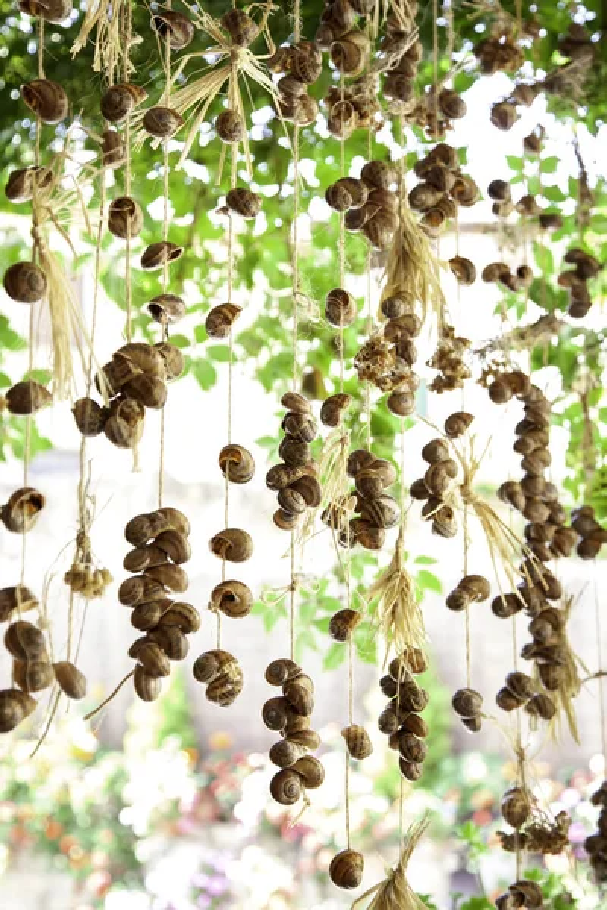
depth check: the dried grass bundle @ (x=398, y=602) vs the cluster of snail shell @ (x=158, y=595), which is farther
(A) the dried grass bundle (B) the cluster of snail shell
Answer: A
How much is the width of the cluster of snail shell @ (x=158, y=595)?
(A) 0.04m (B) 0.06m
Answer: B
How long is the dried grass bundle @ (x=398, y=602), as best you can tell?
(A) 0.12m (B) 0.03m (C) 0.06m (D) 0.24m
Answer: A
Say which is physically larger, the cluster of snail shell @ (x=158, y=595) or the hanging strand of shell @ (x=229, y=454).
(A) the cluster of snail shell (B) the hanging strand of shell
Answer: B
